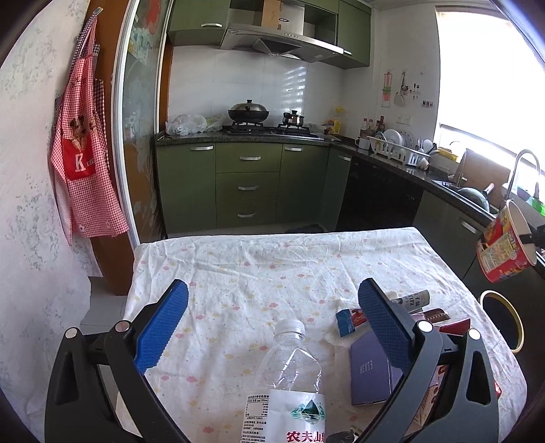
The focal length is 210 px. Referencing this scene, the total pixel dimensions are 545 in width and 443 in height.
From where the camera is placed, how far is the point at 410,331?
6.1 cm

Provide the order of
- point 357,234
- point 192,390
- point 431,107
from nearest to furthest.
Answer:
point 192,390 → point 357,234 → point 431,107

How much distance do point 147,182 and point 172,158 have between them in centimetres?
25.0

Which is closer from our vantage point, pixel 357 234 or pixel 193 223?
pixel 357 234

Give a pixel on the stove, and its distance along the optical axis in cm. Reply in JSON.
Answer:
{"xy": [269, 130], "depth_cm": 154.3}

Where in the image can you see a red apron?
[85, 150]

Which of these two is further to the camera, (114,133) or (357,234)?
(114,133)

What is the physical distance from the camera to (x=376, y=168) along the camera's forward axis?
3.621 feet

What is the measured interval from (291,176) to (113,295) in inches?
57.77

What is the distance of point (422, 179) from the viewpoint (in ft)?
2.712

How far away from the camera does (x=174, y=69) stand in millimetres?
1267

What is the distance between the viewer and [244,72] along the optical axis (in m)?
1.474

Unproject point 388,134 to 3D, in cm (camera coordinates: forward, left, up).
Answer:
(132.2, -91.2, 69.5)

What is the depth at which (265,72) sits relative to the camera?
60.08 inches

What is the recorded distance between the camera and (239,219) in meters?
1.573

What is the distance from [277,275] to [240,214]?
1266 millimetres

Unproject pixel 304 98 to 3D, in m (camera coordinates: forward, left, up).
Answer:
(1.745, -0.324, 1.219)

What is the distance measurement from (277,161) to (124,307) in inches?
54.06

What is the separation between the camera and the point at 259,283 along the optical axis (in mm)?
301

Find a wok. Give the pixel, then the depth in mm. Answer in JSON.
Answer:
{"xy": [248, 112], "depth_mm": 1361}
